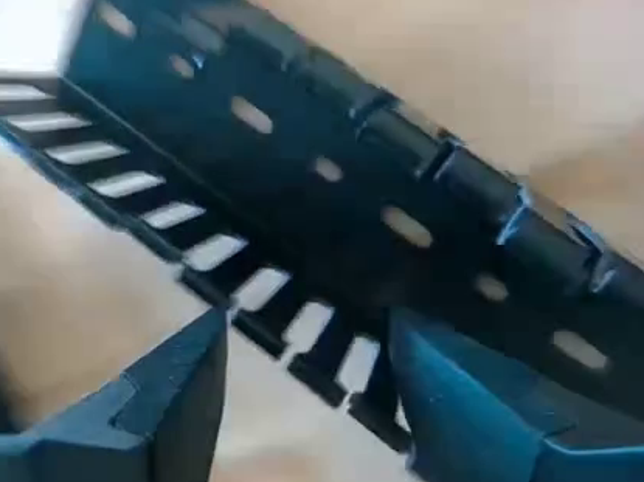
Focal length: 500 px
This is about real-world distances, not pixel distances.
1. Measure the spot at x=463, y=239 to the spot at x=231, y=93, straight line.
7 cm
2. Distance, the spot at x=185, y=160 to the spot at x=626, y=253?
12 cm
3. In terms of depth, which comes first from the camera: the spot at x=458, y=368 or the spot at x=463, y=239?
The spot at x=458, y=368
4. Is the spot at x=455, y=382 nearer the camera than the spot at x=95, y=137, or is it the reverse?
The spot at x=455, y=382
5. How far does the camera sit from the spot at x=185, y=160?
14 cm
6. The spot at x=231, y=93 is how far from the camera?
13 cm
